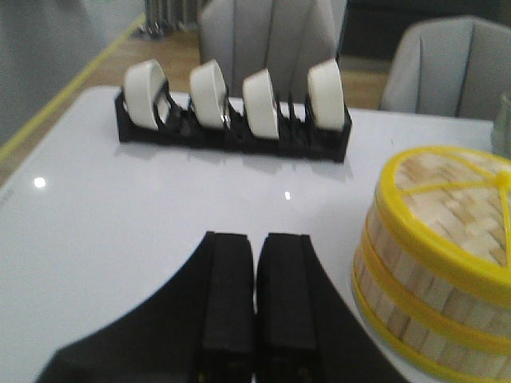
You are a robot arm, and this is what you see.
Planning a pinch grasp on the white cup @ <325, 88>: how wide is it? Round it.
roughly 6 cm
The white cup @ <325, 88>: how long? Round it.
Maybe 12 cm.
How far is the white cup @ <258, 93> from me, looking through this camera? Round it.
Somewhere near 66 cm.
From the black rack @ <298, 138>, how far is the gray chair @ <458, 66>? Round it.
About 58 cm.
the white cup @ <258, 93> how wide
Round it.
I'd put it at 5 cm.
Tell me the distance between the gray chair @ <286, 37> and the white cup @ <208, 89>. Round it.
Roughly 84 cm.
